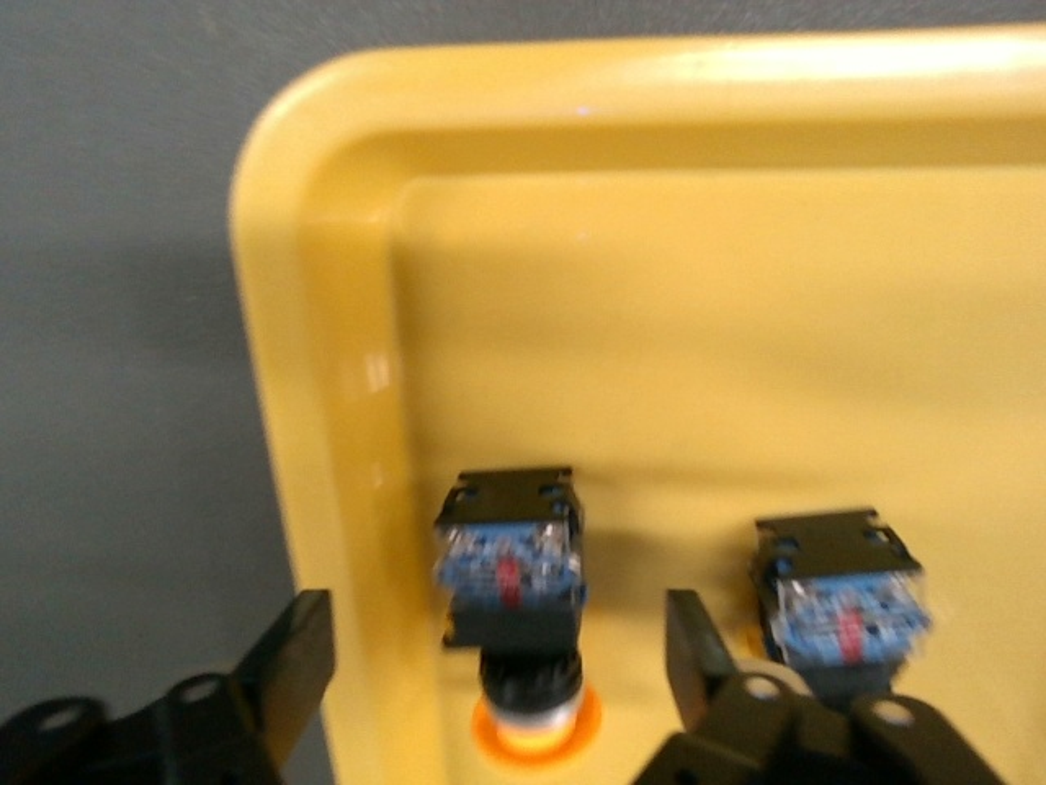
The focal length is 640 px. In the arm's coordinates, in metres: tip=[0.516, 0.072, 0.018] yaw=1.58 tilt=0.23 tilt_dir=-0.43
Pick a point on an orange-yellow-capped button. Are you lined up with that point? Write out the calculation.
Orange-yellow-capped button: pixel (512, 571)
Spot straight below the gripper: (486, 625)
Offset right in the picture ≈ 0.008 m
Offset up in the picture ≈ 0.020 m
Picture right, in the arm's axes = (cos(yaw), sin(yaw)) = (cos(1.58), sin(1.58)) = (-0.009, 1.000)
Picture up, in the arm's axes = (-sin(yaw), cos(yaw)) = (-1.000, -0.009)
Move = offset right * picture right + offset up * picture up = 0.008 * (-0.009, 1.000) + 0.020 * (-1.000, -0.009) = (-0.020, 0.008) m
Target = tip + move = (0.516, 0.072) + (-0.020, 0.008) = (0.496, 0.080) m
Distance to move = sqrt((-0.020)^2 + 0.008^2) = 0.022 m
Lined up (within 0.02 m)? 0.022 >= 0.02, so no
